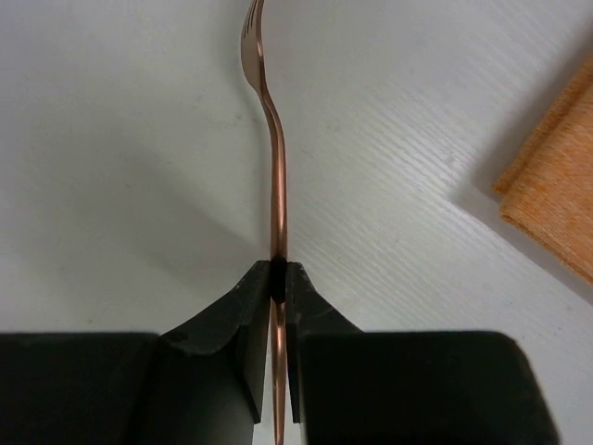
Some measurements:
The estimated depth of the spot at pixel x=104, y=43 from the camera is 0.140 meters.
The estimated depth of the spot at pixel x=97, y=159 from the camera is 0.150 meters.
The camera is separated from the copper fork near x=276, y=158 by 0.149 meters.
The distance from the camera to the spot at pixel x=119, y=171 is 0.151 meters.
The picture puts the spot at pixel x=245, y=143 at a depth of 0.149 meters.
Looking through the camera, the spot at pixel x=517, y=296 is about 0.167 meters away.
